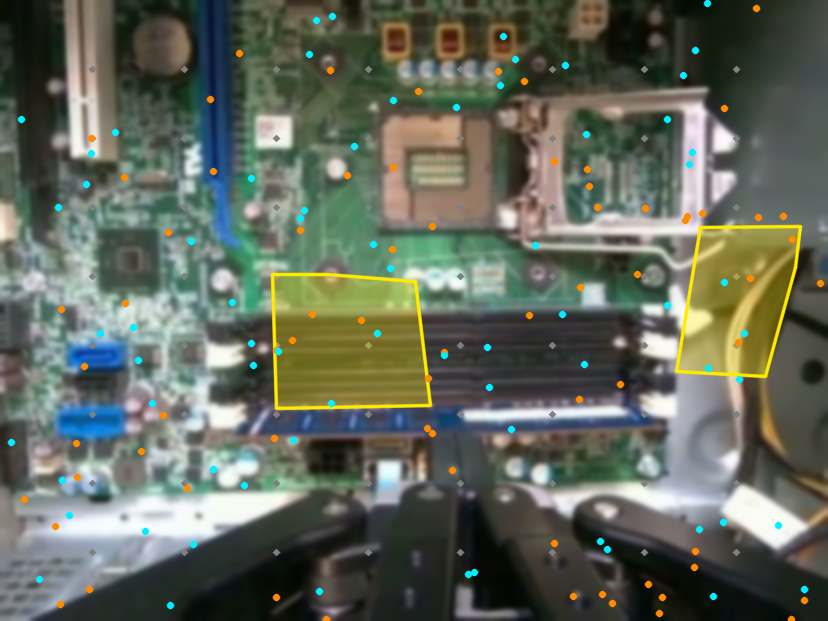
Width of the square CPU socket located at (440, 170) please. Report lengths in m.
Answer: approximately 0.039 m
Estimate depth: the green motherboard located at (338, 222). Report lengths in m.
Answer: approximately 0.212 m
